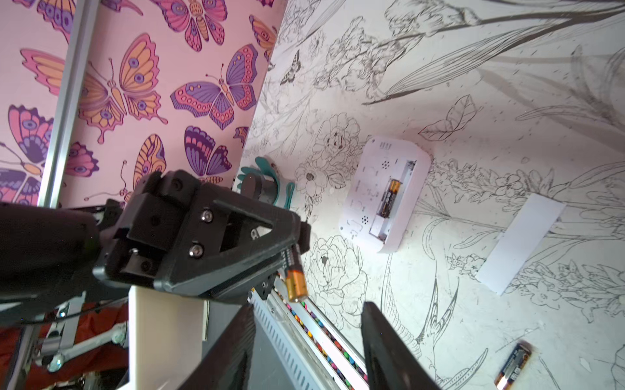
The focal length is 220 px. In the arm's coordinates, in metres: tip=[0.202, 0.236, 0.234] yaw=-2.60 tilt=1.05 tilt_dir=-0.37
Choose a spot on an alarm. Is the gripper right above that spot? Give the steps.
Alarm: pixel (372, 188)
Where the gripper would land: (456, 284)
Offset right in the image ≈ -0.066 m
Offset up in the image ≈ 0.106 m
Image right, in the arm's axes = (cos(yaw), sin(yaw)) = (cos(-2.60), sin(-2.60)) = (-0.857, -0.516)
Image up, in the arm's axes = (-sin(yaw), cos(yaw)) = (0.516, -0.857)
Move = offset right × image right + offset up × image up = -0.066 × (-0.857, -0.516) + 0.106 × (0.516, -0.857) = (0.111, -0.057) m
Goal = tip + move = (0.202, 0.236) + (0.111, -0.057) = (0.313, 0.179) m
Distance to move = √(0.111² + (-0.057)²) = 0.125 m
Lined up (within 0.02 m)? 0.125 ≥ 0.02, so no
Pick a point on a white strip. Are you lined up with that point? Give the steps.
White strip: pixel (520, 243)
Where the gripper would land: (456, 284)
Offset right in the image ≈ 0.060 m
Offset up in the image ≈ 0.038 m
Image right, in the arm's axes = (cos(yaw), sin(yaw)) = (cos(-2.60), sin(-2.60)) = (-0.857, -0.516)
Image up, in the arm's axes = (-sin(yaw), cos(yaw)) = (0.516, -0.857)
Move = offset right × image right + offset up × image up = 0.060 × (-0.857, -0.516) + 0.038 × (0.516, -0.857) = (-0.032, -0.064) m
Goal = tip + move = (0.202, 0.236) + (-0.032, -0.064) = (0.170, 0.172) m
Distance to move = √((-0.032)² + (-0.064)²) = 0.072 m
Lined up (within 0.02 m)? 0.072 ≥ 0.02, so no
